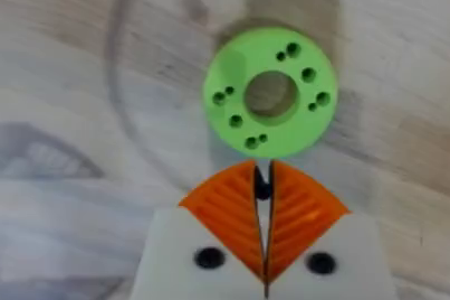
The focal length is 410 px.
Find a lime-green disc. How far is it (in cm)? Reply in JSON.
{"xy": [268, 49], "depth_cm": 26.0}
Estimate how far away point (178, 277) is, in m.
0.142
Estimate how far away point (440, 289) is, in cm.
38.0
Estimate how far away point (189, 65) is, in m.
0.281
